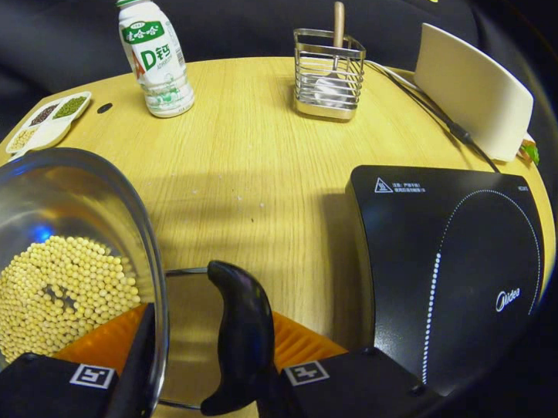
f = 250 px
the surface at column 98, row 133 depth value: 26 centimetres.
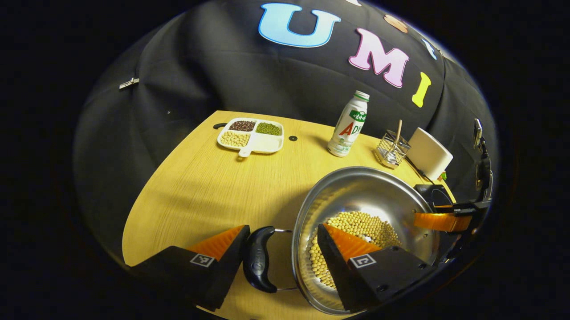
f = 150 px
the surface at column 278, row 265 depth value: 14 centimetres.
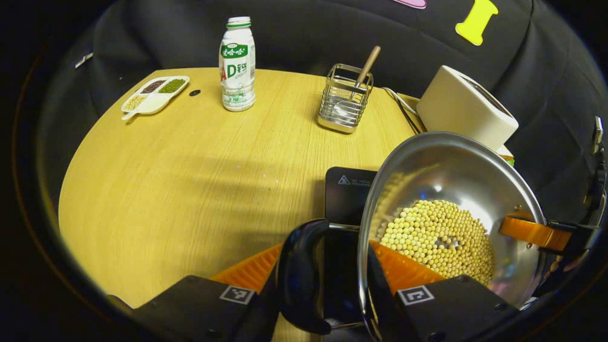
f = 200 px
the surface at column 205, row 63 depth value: 49 centimetres.
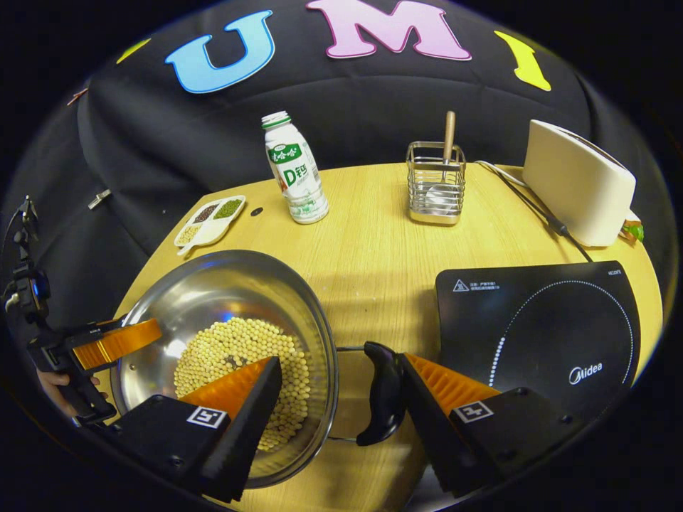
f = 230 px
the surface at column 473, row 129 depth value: 47 centimetres.
